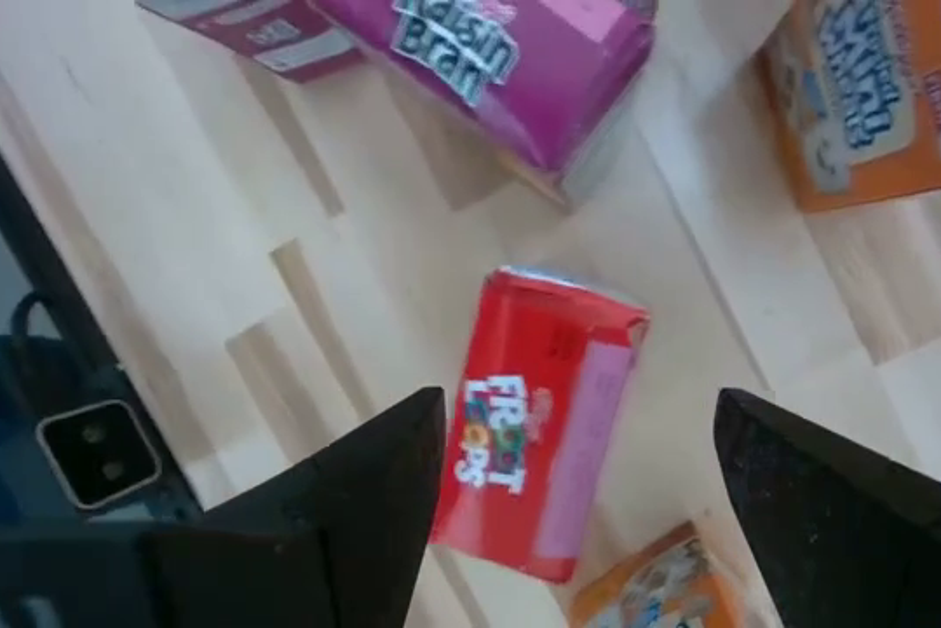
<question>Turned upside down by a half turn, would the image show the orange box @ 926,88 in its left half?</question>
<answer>yes</answer>
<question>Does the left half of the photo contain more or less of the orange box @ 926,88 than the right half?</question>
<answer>less</answer>
